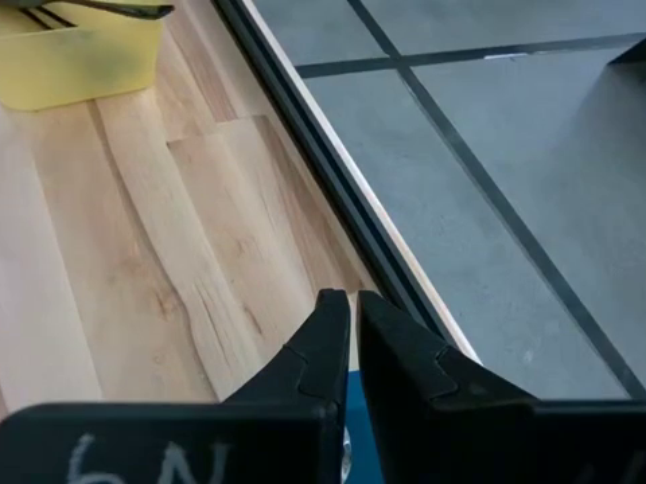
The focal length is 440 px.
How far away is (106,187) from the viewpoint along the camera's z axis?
11.74 inches

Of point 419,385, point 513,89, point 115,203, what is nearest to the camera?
point 419,385

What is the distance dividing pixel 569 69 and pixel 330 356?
2598 millimetres

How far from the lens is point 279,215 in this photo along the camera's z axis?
32.2cm

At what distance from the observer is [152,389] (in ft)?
0.800

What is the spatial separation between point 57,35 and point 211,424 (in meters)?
0.329

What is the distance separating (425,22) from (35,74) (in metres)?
2.119

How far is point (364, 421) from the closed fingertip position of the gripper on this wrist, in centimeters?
17.3

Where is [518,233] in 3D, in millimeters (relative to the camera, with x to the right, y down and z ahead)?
(685, -31, 1537)

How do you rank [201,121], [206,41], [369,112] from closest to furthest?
[201,121] → [206,41] → [369,112]

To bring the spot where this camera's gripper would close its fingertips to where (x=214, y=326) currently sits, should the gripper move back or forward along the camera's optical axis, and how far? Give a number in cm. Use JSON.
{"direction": "forward", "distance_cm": 16.1}

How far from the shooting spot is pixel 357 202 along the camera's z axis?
0.326 m

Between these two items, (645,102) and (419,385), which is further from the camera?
(645,102)

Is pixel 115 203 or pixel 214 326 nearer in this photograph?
pixel 214 326

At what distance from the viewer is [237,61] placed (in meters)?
0.392

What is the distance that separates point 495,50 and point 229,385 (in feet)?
7.493

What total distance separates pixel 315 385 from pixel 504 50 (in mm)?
2432

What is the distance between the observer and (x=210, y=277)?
0.935ft

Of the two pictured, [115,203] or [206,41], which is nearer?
[115,203]

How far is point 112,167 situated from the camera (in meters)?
0.307

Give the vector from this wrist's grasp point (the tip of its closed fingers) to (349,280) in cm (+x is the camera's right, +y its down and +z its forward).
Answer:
(0.9, 0.9, 20.1)

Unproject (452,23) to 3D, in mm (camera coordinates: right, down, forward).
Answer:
(633, -1068, 2124)

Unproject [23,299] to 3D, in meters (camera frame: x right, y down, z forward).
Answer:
(-0.173, 0.033, 0.249)

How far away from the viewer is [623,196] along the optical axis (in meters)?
1.785

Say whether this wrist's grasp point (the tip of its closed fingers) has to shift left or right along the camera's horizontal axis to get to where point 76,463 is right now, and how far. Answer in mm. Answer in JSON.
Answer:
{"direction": "left", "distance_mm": 29}

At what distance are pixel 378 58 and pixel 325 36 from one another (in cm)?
24.2

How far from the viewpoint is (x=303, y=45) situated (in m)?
1.751
